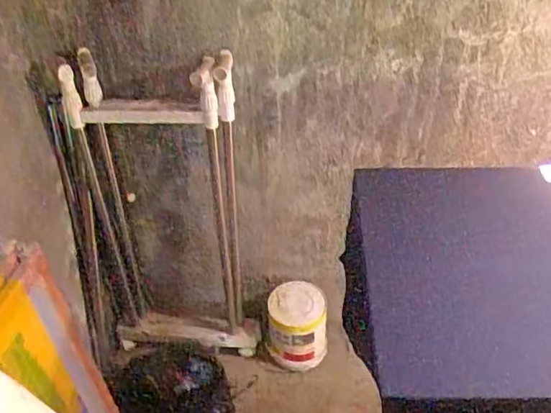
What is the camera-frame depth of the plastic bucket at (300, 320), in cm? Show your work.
Edges: (296, 280), (296, 371)
Physical size across the line of sight ≈ 25.9 cm
Size in pixels = 371 - 280 = 91 px
Focal length ≈ 560 px
Distance = focal length · physical size / size in pixels = 560 · 25.9 / 91 = 159.4 cm
